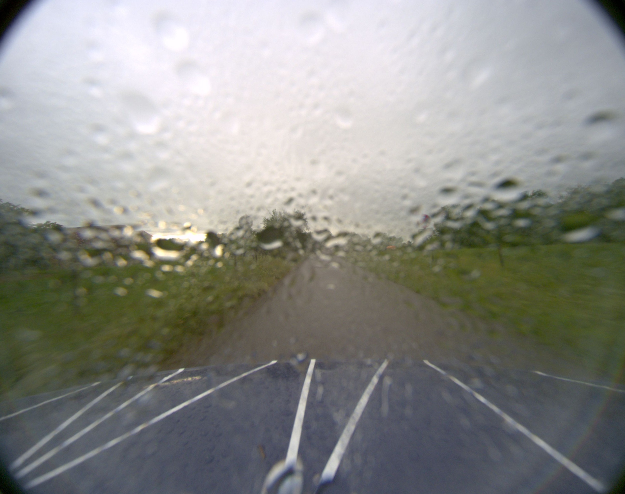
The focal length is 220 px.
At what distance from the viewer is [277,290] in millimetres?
9274

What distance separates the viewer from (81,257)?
3330 centimetres

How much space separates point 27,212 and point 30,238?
6847 mm

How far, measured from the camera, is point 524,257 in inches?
454

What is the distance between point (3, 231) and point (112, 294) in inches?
1066

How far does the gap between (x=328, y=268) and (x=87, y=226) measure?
51839 millimetres

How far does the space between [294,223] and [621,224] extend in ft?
272

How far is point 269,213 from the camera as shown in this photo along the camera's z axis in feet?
103

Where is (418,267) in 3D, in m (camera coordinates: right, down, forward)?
(5.65, 0.97, 11.80)

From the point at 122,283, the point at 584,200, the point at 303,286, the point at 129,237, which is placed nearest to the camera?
the point at 303,286

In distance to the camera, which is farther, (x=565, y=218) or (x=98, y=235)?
(x=565, y=218)

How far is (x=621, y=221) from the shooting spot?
5527 centimetres

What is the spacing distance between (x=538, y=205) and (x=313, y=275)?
282ft

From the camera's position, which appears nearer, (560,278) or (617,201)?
(560,278)

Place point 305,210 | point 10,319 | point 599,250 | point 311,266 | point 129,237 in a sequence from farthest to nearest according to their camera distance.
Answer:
1. point 129,237
2. point 305,210
3. point 311,266
4. point 599,250
5. point 10,319

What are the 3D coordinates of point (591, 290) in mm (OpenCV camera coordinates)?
(5959, 873, 4713)

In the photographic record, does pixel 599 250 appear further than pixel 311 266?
No

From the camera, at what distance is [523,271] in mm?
6692

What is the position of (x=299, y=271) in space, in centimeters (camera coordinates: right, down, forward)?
(-102, 159, 1562)

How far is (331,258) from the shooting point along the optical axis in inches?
1254

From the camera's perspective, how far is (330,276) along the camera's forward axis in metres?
12.6

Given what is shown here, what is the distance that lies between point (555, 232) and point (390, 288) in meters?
75.5

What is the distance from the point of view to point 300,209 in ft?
113
